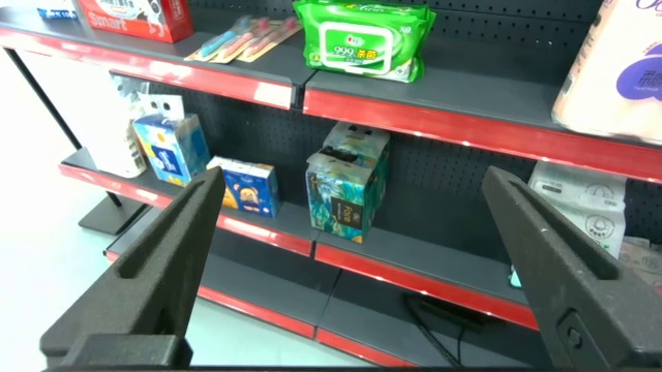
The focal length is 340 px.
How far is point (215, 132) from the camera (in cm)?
101.4
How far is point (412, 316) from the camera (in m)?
1.014
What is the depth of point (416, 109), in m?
0.487
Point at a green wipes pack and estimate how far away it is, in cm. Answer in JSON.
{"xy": [366, 36], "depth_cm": 50.2}
